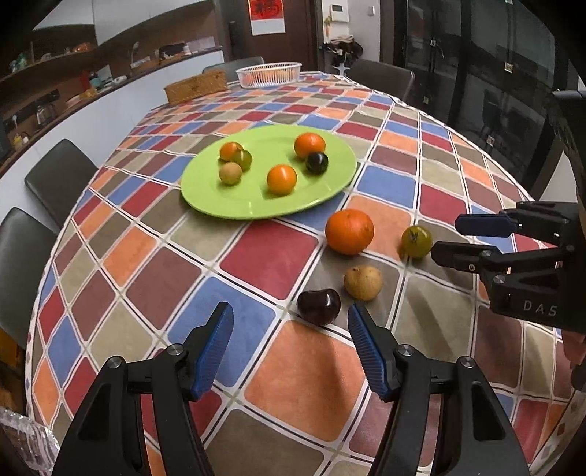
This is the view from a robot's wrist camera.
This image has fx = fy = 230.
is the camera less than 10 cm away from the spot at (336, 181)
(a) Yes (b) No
b
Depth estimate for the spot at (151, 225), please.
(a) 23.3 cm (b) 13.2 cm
a
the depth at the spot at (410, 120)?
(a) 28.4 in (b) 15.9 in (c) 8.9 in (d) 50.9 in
b
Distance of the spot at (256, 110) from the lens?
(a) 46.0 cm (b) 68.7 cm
a
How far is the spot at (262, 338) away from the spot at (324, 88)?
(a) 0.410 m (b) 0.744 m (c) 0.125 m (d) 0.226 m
b
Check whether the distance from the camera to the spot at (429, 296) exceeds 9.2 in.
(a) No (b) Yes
a
